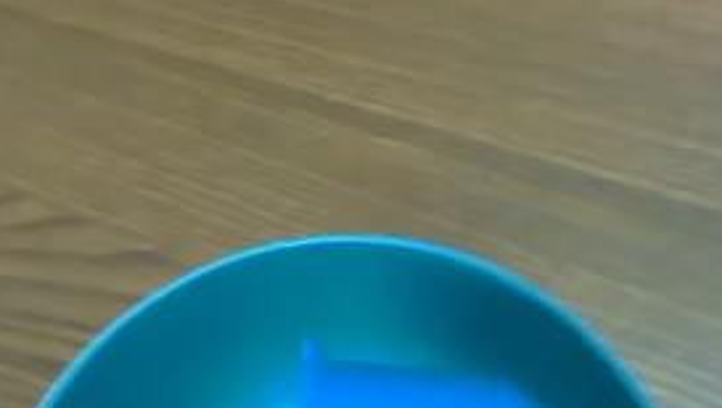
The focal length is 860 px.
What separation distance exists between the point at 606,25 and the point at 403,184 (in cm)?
10.8

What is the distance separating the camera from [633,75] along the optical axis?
1.152 ft

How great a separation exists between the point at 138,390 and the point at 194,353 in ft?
0.06

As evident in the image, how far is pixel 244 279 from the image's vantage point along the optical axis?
0.744 ft

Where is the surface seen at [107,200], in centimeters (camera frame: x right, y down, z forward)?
(-11.2, -0.1, 37.3)

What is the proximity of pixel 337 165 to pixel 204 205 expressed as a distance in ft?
0.19

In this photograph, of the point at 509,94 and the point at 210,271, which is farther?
the point at 509,94

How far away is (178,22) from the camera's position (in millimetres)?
417

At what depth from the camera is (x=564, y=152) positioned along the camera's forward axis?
340 millimetres

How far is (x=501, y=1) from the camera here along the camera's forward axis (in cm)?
38.3

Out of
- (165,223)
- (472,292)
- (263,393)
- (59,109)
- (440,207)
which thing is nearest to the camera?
(472,292)

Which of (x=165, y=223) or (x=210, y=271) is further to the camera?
(x=165, y=223)

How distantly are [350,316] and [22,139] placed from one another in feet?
0.76

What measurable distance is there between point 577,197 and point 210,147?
0.514 feet

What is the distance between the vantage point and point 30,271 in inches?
14.28

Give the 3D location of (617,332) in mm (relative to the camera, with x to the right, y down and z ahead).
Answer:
(89, 45, 300)

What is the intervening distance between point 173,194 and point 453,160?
4.72 inches

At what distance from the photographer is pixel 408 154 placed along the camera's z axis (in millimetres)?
354

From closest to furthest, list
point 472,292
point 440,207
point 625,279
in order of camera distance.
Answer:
point 472,292
point 625,279
point 440,207

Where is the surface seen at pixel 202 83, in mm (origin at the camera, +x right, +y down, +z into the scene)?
(-73, -54, 395)

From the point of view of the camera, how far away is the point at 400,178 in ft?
1.15

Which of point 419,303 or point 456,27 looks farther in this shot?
point 456,27

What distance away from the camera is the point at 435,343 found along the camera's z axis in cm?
24.0
